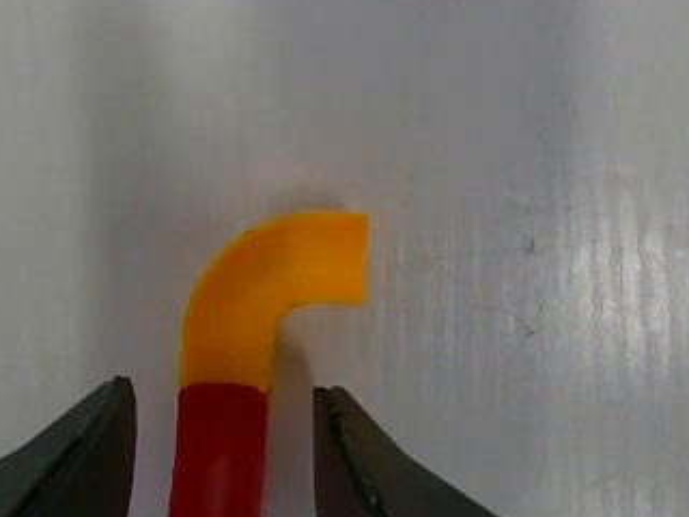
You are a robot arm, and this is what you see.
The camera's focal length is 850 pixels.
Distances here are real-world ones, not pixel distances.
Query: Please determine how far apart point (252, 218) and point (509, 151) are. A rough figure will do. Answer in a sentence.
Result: I'd say 5cm.
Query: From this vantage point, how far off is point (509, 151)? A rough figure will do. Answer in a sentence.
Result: That's 16cm.
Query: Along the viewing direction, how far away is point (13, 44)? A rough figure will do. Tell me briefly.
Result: 16cm.
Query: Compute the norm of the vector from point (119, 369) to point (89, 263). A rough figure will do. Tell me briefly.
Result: Somewhere around 2cm.
